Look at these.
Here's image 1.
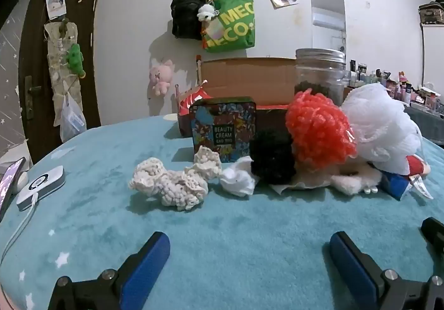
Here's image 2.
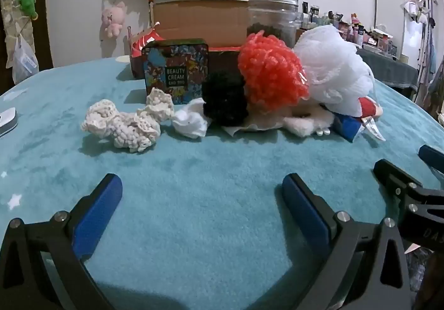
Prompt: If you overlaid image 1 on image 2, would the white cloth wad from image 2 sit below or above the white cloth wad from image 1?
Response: above

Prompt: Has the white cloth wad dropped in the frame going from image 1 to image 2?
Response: no

